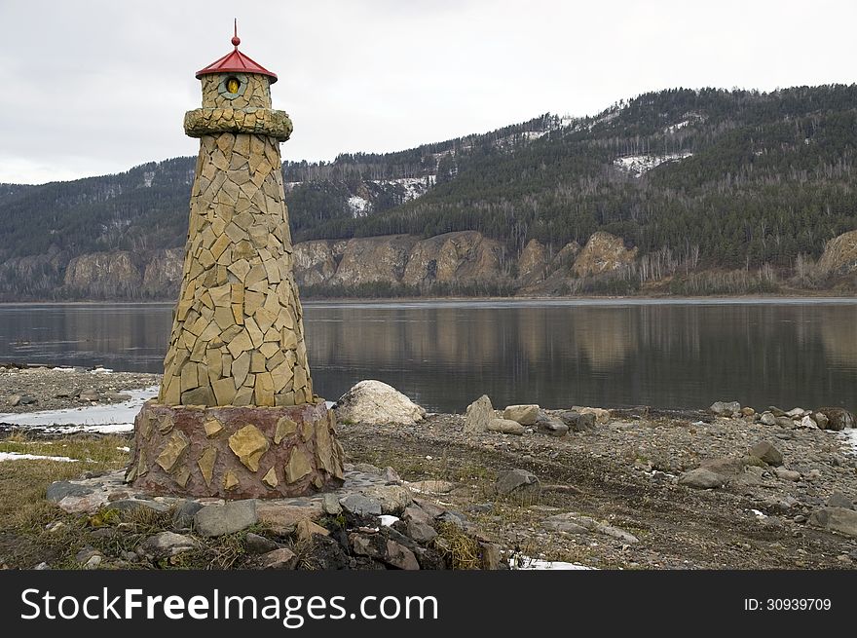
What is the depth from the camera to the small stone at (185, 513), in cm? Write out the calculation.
Edges: (194, 500), (177, 529)
Actual size parallel to the image plane ≈ 33.1 cm
Apparent size = √((194 − 177)² + (529 − 500)²) = 34 px
Focal length ≈ 830 px
Distance from the camera = focal length × actual size ÷ apparent size = 830 × 33.1 ÷ 34 = 808.0 cm
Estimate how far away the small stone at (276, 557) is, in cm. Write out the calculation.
Edges: (259, 559), (297, 560)
Actual size parallel to the image plane ≈ 33.5 cm
Apparent size = √((297 − 259)² + (560 − 559)²) = 38 px
Distance from the camera = focal length × actual size ÷ apparent size = 830 × 33.5 ÷ 38 = 731.7 cm
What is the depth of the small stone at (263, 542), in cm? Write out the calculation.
Edges: (244, 536), (278, 547)
Actual size parallel to the image plane ≈ 32.4 cm
Apparent size = √((278 − 244)² + (547 − 536)²) = 36 px
Distance from the camera = focal length × actual size ÷ apparent size = 830 × 32.4 ÷ 36 = 747.0 cm
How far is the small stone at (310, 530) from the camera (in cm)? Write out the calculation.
Edges: (296, 532), (329, 532)
Actual size parallel to the image plane ≈ 31.8 cm
Apparent size = 329 − 296 = 33 px
Distance from the camera = focal length × actual size ÷ apparent size = 830 × 31.8 ÷ 33 = 799.8 cm
